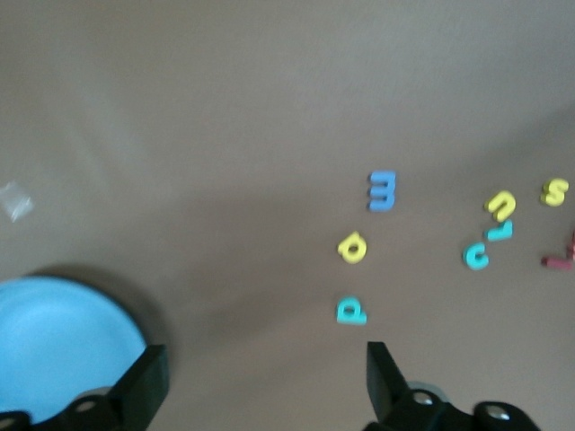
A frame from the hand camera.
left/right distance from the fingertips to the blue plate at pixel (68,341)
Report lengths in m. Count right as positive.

-0.221

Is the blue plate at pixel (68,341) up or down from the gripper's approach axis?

down

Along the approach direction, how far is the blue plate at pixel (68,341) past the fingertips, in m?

0.189

